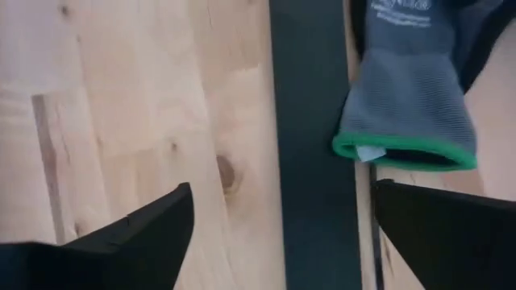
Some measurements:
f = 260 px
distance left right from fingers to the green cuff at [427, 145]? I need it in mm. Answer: Looks like 81mm right.
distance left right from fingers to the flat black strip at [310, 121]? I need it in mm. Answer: Looks like 26mm right.
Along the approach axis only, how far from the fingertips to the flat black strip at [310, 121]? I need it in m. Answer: Close to 0.081m.
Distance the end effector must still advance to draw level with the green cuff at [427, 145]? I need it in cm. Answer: The green cuff at [427, 145]: 3.6cm.
